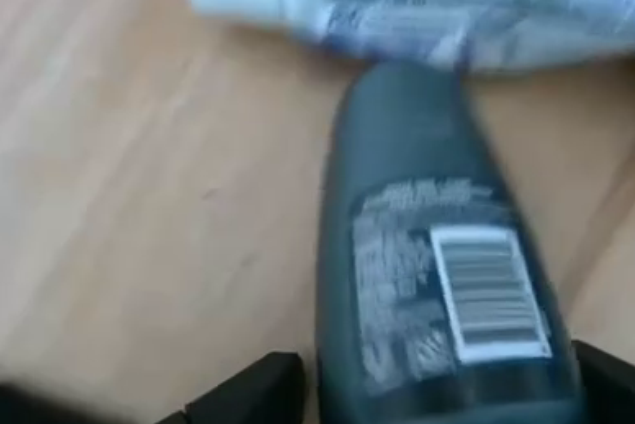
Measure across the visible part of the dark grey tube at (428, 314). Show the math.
True size ≈ 3.5 cm
Endpoints: (316, 324), (557, 303)
Apparent size = √((557 - 316)² + (324 - 303)²) = 242 px
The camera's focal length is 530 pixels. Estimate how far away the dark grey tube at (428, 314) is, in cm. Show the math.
Distance = focal length · true size / apparent size = 530 · 3.5 / 242 = 7.7 cm
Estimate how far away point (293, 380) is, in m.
0.095
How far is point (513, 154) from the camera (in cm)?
10.7
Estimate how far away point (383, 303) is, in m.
0.072
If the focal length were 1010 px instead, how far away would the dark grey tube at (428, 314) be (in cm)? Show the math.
Distance = focal length · true size / apparent size = 1010 · 3.5 / 242 = 14.6 cm
